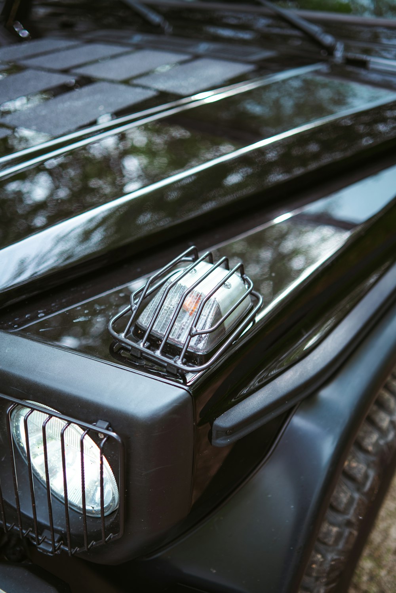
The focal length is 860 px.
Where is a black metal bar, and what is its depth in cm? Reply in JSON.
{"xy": [48, 484], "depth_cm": 107.5}
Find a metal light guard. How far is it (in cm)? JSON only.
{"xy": [157, 285], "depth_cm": 112.4}
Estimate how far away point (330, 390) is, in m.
1.266
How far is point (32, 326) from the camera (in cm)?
112.6
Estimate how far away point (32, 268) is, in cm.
116.8
